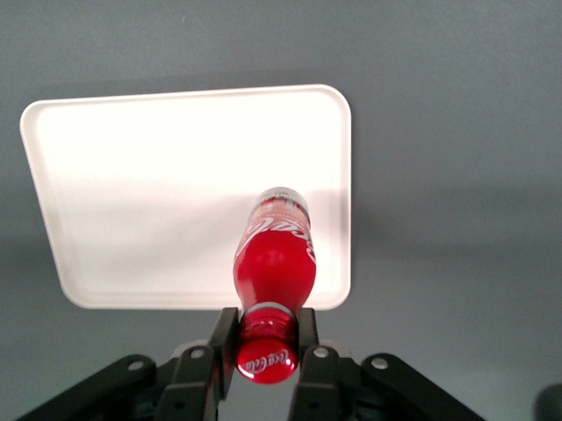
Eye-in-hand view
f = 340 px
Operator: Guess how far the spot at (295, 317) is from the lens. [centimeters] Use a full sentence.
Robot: The camera is separated from the spot at (295, 317) by 14.7 cm.
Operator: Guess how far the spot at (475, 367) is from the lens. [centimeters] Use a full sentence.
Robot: The camera is separated from the spot at (475, 367) by 45.1 cm.
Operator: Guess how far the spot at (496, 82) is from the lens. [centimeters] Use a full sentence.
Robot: The camera is separated from the spot at (496, 82) by 35.1 cm.
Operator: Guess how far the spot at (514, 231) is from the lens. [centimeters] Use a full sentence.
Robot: The camera is separated from the spot at (514, 231) by 39.5 cm.
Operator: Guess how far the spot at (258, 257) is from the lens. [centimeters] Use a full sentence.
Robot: The camera is separated from the spot at (258, 257) by 18.5 cm.
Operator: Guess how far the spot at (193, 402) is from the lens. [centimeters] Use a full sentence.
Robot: The camera is separated from the spot at (193, 402) by 8.5 cm.
